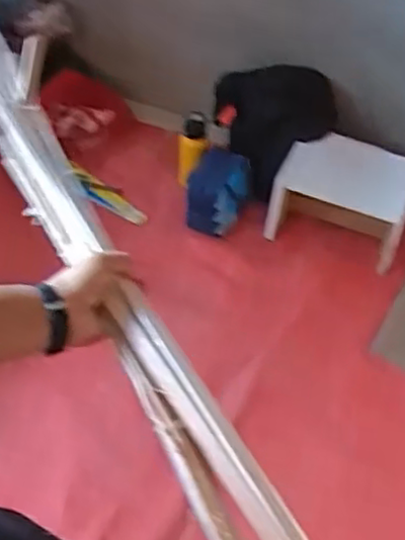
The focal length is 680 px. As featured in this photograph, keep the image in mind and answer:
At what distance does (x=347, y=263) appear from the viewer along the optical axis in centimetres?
202.9

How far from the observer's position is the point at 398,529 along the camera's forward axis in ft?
5.056

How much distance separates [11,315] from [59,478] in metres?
1.122

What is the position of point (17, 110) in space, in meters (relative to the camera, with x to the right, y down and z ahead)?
(-0.225, -0.195, 0.863)

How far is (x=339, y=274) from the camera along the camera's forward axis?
2006 mm

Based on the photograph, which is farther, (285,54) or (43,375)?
(285,54)

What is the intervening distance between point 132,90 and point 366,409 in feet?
4.698

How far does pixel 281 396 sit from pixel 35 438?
0.626m

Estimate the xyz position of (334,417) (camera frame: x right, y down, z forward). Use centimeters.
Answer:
(34.3, 38.3, 174.1)

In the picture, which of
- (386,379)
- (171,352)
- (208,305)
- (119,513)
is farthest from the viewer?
(208,305)

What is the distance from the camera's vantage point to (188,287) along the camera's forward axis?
2.009 meters

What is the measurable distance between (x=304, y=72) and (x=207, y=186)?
1.559ft

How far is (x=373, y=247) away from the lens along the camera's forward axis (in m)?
2.035

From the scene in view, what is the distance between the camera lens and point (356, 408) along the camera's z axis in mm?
1745

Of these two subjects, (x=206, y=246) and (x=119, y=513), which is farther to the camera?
(x=206, y=246)

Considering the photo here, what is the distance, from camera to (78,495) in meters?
1.615

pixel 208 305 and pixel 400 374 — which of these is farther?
pixel 208 305

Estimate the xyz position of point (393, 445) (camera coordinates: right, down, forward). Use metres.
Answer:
(0.478, 0.440, 1.668)

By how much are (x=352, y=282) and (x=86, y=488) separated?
945mm

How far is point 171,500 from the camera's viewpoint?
1.547m

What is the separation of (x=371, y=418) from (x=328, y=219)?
641 millimetres

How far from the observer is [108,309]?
698mm

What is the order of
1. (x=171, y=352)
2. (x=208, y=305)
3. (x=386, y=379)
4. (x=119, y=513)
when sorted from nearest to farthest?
(x=171, y=352) → (x=119, y=513) → (x=386, y=379) → (x=208, y=305)
